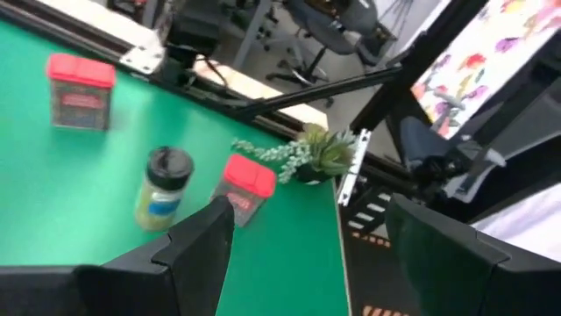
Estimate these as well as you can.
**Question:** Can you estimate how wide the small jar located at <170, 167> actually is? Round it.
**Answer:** 4 cm

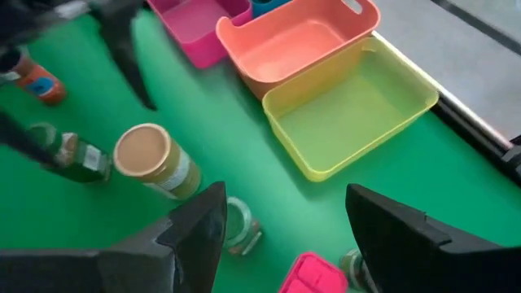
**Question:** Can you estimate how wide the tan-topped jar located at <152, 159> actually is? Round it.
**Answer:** 5 cm

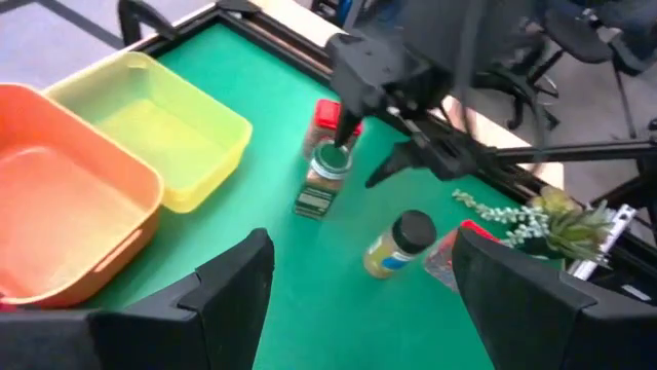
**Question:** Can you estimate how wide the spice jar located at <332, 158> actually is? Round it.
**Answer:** 4 cm

